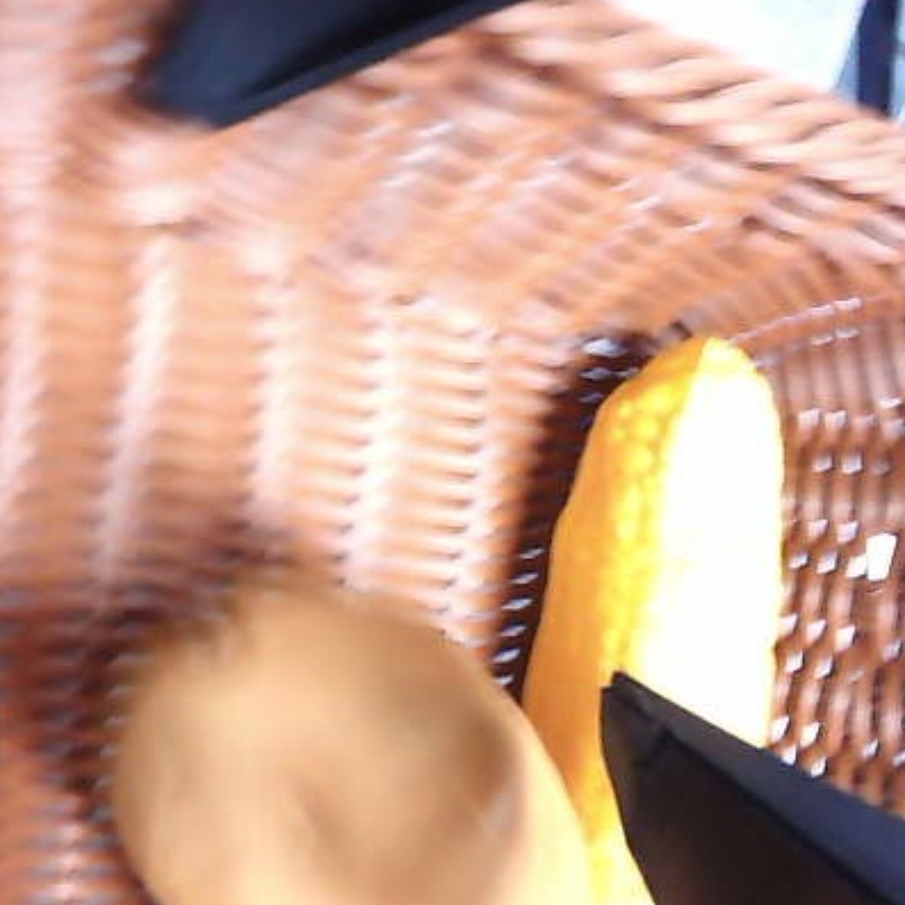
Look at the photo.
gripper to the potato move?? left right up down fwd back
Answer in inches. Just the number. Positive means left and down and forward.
-0.3, +0.8, +0.0
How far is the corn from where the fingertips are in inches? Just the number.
3.5
